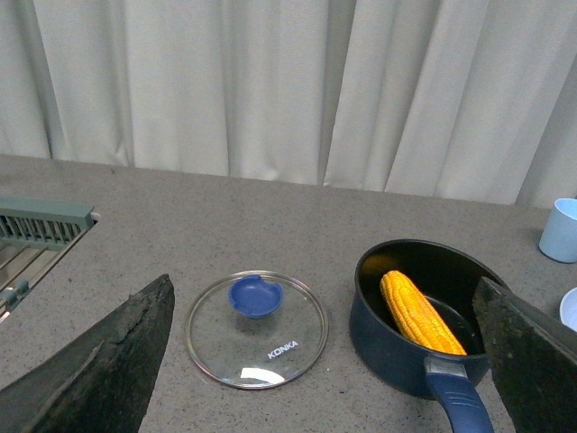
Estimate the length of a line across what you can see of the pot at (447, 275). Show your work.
True size: about 17.7 cm
Edges: (419, 396), (433, 242)
Apparent size = sqrt((433 - 419)^2 + (396 - 242)^2) = 155 px
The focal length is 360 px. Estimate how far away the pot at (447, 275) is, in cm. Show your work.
Distance = focal length * true size / apparent size = 360 * 17.7 / 155 = 41.1 cm
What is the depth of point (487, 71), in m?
0.602
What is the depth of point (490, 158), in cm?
67.1
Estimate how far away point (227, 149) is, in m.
0.730
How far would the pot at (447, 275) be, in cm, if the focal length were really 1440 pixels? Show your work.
Distance = focal length * true size / apparent size = 1440 * 17.7 / 155 = 164.4 cm
